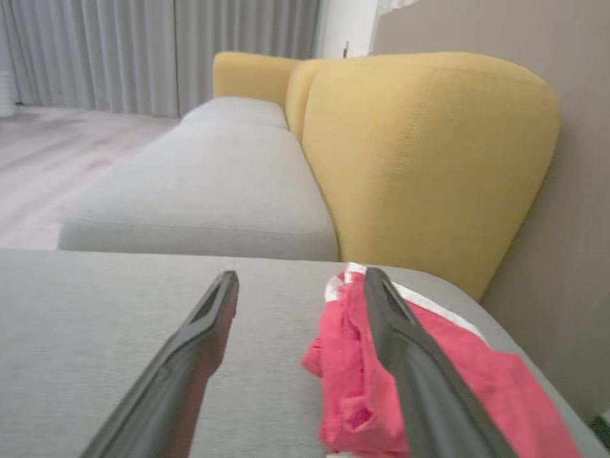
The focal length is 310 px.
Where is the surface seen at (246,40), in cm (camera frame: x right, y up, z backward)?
(-60.0, 193.2, -333.8)

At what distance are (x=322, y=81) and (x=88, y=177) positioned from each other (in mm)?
1329

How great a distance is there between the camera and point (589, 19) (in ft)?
1.70

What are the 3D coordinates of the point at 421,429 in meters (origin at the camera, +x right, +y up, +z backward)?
(0.024, -0.042, -0.062)

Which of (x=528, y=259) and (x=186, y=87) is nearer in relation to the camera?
(x=528, y=259)

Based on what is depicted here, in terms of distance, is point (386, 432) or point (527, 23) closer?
point (386, 432)

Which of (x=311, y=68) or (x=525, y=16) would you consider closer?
(x=525, y=16)

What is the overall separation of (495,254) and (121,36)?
12.650 feet

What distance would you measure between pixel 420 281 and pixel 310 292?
0.20 m

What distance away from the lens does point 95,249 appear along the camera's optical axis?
1.892ft

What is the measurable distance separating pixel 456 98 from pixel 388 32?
1.18m

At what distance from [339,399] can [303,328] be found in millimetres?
133

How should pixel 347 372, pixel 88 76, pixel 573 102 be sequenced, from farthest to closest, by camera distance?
pixel 88 76 > pixel 573 102 > pixel 347 372

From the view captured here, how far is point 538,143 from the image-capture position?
52.5 centimetres

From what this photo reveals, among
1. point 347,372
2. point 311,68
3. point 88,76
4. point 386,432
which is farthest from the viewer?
point 88,76

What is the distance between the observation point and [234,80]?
2686 mm

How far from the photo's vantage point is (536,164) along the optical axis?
1.772ft

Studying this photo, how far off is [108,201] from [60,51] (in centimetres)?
364.8

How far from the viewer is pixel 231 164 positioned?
873 mm

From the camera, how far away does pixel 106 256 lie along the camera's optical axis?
0.41m

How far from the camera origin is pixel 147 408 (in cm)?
5.7

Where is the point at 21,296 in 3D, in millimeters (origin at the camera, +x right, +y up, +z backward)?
(-296, -70, -307)

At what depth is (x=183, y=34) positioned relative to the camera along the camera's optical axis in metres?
3.22
